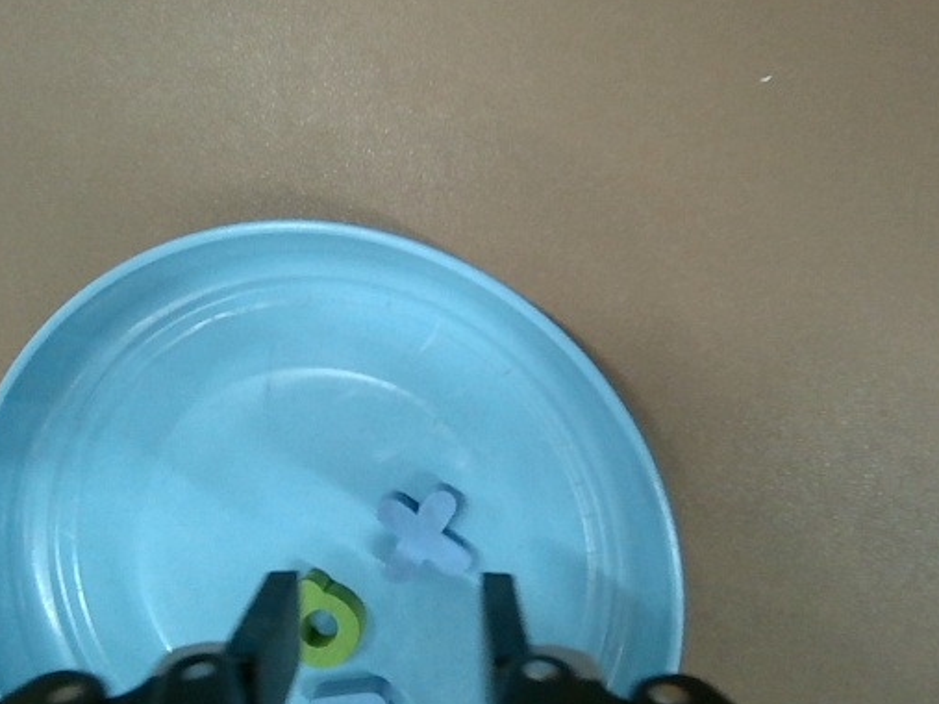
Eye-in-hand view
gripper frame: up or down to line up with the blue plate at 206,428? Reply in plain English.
In the gripper's frame, pointing straight at the blue plate at 206,428 requires the gripper to move up.
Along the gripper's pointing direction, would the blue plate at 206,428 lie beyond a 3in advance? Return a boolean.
False
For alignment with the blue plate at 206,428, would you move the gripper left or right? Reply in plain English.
To center on the blue plate at 206,428, the arm must translate left.
